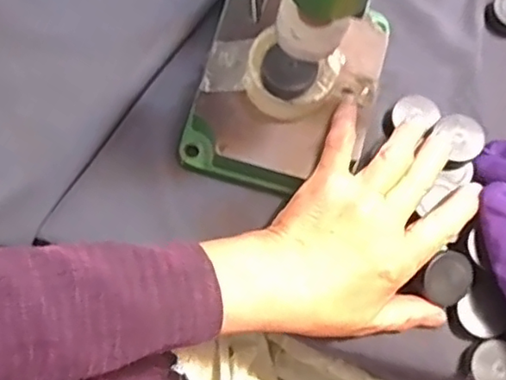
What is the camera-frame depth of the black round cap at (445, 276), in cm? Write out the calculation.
Edges: (448, 249), (448, 307)
True span parallel to the image plane: about 3.5 cm
Apparent span = 307 - 249 = 58 px
Focal length: about 600 px
Distance from the camera = focal length * true span / apparent span = 600 * 3.5 / 58 = 36.2 cm
